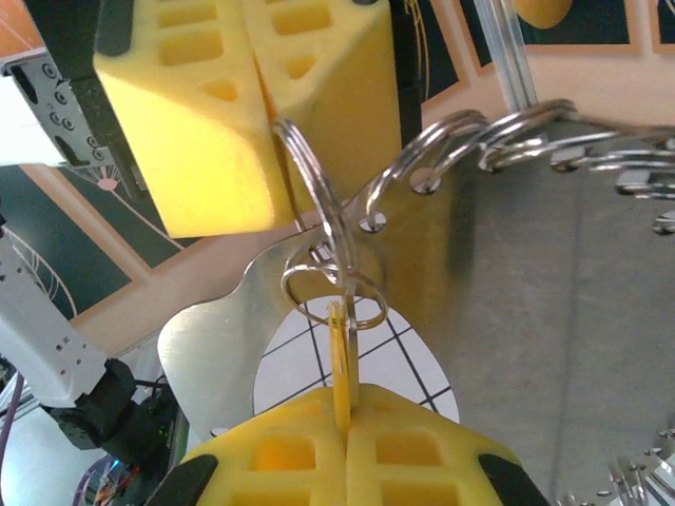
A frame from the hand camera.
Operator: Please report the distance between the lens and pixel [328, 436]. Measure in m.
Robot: 0.069
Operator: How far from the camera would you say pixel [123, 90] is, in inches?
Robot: 2.5
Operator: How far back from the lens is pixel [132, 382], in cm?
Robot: 52.0
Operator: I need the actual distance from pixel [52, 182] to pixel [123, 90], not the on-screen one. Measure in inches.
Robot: 29.8
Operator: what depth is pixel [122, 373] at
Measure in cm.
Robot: 50.8
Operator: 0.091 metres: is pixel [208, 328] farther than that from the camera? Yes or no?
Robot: yes
